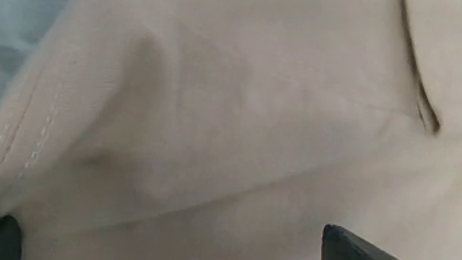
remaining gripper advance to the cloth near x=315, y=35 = 6.2 centimeters.
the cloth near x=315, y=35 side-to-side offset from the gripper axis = Right: 4.6 centimeters.
